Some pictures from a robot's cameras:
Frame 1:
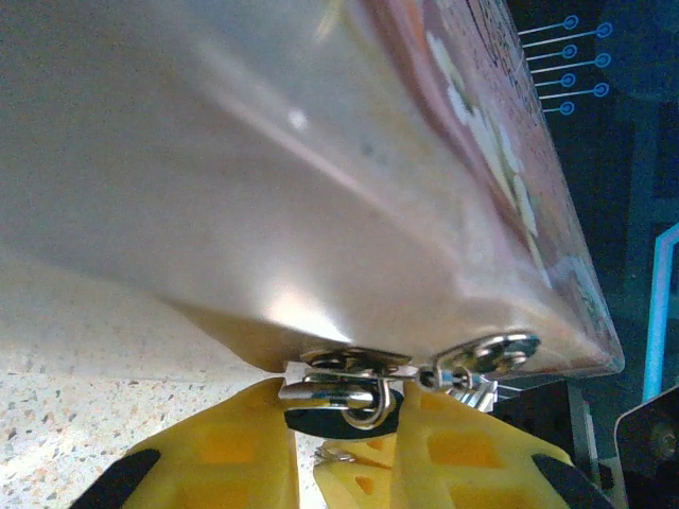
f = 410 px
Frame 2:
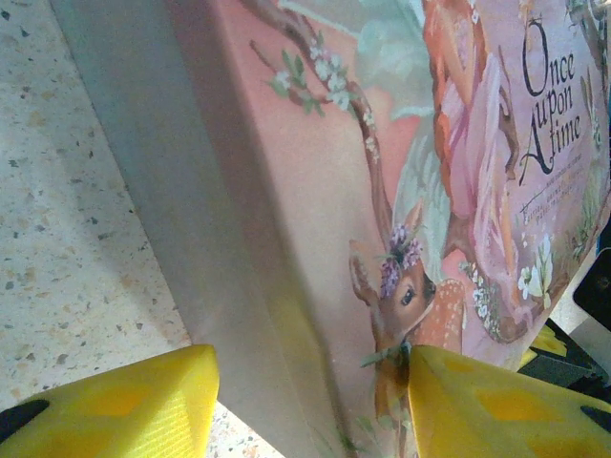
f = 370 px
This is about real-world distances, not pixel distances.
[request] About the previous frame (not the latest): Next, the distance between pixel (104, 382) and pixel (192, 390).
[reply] around 4.2 centimeters
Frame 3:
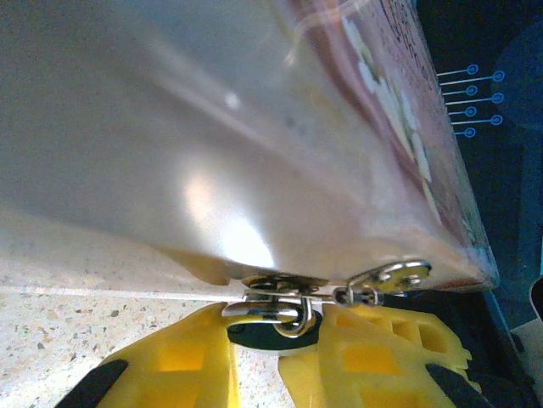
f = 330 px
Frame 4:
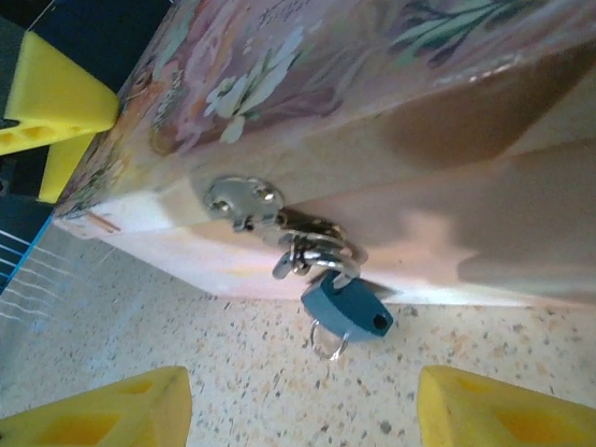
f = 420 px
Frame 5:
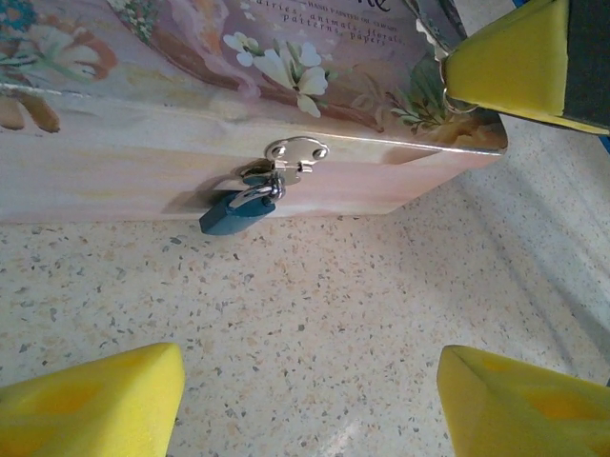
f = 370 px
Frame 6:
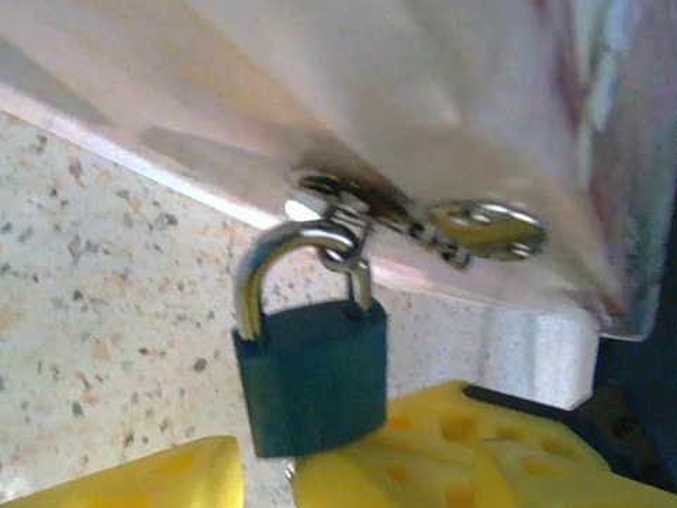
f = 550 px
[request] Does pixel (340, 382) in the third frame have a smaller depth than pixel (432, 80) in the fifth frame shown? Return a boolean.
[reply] true
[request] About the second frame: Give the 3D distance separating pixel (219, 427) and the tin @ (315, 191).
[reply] around 13.1 centimeters
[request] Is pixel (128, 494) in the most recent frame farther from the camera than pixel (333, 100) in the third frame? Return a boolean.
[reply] true
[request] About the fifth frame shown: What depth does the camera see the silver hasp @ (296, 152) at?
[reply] around 12.3 centimeters
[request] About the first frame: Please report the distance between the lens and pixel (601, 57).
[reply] around 53.4 centimeters
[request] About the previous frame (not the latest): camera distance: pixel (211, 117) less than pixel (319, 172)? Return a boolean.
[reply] true
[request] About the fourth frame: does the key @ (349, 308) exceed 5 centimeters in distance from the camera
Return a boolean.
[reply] true
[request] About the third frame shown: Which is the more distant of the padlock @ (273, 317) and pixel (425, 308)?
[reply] pixel (425, 308)
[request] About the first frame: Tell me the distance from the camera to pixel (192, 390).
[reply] around 18.4 centimeters
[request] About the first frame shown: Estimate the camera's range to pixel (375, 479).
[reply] around 13.1 centimeters
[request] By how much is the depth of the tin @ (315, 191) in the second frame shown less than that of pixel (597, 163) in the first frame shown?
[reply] 48.5 centimeters
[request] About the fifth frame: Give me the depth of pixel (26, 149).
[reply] around 9.6 centimeters
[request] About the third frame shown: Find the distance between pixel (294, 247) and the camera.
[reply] around 6.0 centimeters
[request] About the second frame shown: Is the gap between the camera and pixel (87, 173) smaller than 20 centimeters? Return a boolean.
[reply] true
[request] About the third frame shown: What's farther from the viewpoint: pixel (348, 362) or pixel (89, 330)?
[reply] pixel (89, 330)
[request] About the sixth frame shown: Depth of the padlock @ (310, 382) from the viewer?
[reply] around 8.5 centimeters
